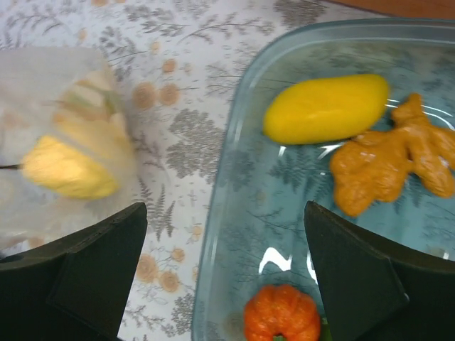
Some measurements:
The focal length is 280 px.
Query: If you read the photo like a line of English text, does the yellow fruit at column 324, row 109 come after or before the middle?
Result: after
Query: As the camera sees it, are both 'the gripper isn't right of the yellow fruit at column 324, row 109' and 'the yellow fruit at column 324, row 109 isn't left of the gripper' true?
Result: yes
